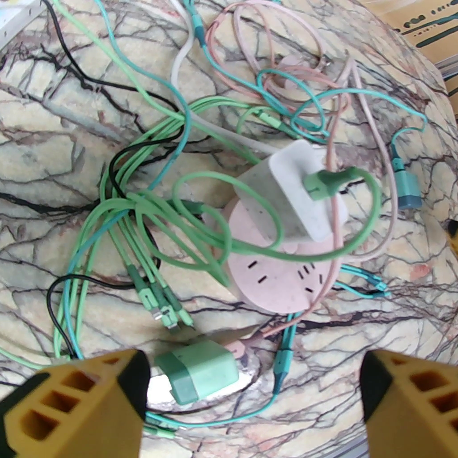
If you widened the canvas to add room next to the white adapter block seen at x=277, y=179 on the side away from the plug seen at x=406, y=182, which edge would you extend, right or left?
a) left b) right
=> a
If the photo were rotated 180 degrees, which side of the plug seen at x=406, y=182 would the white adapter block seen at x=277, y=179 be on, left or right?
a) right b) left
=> a
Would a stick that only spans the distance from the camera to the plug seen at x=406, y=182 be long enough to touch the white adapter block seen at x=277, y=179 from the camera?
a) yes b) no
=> a
